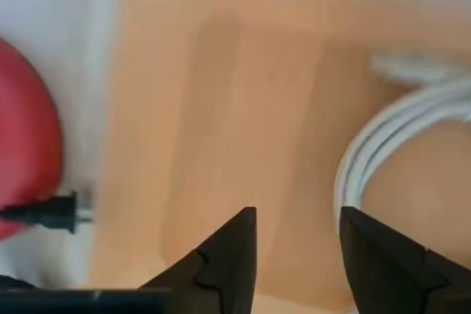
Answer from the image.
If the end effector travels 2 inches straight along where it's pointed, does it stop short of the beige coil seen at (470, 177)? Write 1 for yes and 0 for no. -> 1
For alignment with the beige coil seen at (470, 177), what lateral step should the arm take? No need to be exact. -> right: 11 centimeters
